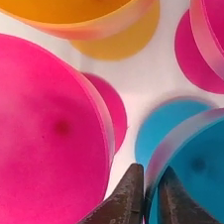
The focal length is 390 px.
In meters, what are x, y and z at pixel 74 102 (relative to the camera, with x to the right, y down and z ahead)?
(-0.021, -0.005, 0.224)

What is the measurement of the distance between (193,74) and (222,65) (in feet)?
0.509

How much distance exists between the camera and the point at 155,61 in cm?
29.1

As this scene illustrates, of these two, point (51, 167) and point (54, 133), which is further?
point (54, 133)

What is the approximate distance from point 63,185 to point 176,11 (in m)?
0.159

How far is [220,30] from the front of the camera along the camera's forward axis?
0.749 feet

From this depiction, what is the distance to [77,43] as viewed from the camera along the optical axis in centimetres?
29.5

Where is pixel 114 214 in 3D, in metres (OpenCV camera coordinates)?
(0.001, 0.025, 0.094)

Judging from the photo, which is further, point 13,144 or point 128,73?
point 128,73

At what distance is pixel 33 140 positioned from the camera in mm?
230

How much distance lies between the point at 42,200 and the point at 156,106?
12.8cm

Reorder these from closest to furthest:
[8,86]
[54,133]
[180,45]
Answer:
1. [8,86]
2. [54,133]
3. [180,45]

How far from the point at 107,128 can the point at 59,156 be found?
9.1cm

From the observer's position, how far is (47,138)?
0.238 meters

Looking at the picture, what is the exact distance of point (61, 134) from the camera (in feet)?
0.783

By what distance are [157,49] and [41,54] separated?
0.166 m

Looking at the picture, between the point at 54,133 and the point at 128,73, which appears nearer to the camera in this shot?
the point at 54,133

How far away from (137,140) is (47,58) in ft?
0.540

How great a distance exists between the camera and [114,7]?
0.245 metres

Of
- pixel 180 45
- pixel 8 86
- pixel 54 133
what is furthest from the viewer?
pixel 180 45

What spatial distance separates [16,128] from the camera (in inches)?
8.70

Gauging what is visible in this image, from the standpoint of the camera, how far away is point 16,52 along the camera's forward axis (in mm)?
152

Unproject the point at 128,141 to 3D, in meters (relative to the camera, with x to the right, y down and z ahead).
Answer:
(0.013, 0.022, 0.295)
